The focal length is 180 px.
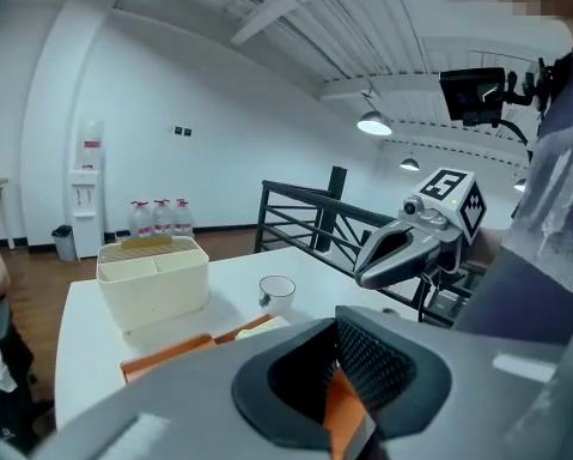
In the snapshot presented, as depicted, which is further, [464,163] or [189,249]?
[464,163]

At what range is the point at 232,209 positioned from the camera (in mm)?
2607

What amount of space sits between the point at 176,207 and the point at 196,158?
64.5 centimetres

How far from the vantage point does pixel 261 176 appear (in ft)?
8.852

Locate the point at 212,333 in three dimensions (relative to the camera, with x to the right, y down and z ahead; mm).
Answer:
(-156, 207, 341)

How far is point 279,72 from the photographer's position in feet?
7.532

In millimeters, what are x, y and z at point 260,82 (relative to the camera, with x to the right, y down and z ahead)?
(-476, -2118, 2216)

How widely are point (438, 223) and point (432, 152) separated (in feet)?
14.710

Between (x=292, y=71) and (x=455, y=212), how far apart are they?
3.405 metres

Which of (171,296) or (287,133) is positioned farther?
(287,133)

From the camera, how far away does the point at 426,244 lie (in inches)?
6.50

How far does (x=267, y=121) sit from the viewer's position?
2481 millimetres

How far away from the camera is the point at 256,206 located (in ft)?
9.206

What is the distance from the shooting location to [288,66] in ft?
7.638

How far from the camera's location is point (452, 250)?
15.9cm

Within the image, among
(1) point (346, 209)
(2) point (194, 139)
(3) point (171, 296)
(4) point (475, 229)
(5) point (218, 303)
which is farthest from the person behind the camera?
(2) point (194, 139)

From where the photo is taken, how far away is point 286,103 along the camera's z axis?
2.538 metres

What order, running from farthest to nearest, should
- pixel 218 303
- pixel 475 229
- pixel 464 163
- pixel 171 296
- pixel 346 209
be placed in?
pixel 464 163 > pixel 346 209 > pixel 218 303 > pixel 171 296 > pixel 475 229

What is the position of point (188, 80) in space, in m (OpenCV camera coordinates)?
(-1.284, -1.760, 1.763)

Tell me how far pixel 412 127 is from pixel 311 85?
2.266 metres

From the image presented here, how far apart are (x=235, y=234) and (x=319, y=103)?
2.695 meters

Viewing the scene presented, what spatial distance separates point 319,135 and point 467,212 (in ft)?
11.105

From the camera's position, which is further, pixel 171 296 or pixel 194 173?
pixel 194 173
